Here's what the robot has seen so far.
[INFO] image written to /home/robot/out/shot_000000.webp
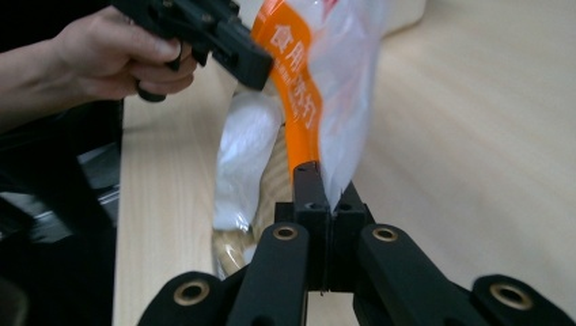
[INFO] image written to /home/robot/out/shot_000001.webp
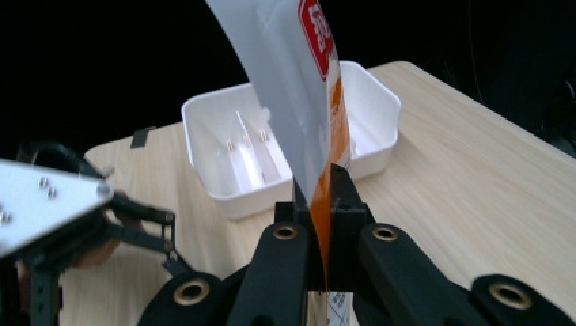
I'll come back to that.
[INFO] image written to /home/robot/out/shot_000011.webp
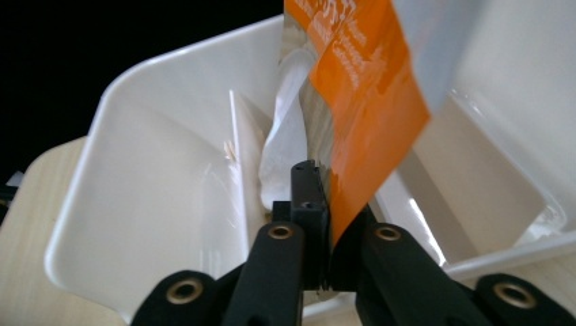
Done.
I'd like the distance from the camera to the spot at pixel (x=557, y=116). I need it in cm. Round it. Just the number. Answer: 16
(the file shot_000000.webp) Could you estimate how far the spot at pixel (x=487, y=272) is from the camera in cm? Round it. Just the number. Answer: 16
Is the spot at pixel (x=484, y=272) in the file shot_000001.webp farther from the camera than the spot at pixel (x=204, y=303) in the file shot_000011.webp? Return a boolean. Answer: True
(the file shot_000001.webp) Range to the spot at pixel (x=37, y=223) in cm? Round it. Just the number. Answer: 16
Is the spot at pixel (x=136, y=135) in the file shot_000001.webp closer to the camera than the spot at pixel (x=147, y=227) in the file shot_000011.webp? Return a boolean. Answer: False
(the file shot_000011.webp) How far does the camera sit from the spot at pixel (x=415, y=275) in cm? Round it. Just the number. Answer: 6
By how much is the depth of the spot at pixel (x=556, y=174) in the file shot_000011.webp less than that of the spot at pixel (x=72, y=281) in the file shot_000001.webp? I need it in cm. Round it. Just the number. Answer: 14
